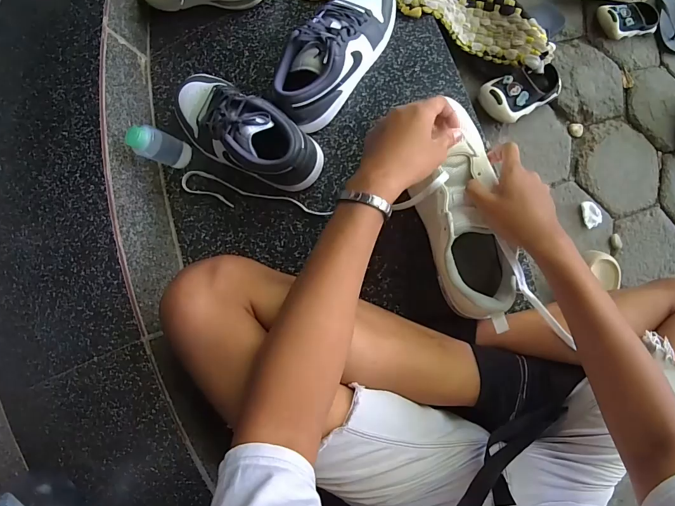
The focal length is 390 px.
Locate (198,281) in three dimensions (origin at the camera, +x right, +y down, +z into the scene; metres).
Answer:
(-0.142, 0.026, 0.378)

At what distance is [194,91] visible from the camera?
53.9cm

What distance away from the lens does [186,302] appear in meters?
0.37

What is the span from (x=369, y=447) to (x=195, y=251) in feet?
1.29

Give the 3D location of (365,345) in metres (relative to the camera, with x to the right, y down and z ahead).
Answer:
(0.026, 0.092, 0.382)

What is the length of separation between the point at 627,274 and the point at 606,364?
44.5 cm

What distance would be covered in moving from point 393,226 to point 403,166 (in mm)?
179

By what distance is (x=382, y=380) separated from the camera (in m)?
0.39

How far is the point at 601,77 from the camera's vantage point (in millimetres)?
605

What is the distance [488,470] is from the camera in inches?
13.05

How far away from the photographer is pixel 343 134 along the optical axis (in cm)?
55.1

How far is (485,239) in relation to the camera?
0.49 m

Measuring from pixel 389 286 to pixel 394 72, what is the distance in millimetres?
318

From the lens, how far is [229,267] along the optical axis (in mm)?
391

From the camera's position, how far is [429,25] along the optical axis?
20.91 inches

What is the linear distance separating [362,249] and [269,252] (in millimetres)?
246

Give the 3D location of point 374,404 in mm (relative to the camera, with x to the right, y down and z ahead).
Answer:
(34, 156, 382)

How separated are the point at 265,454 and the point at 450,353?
234mm
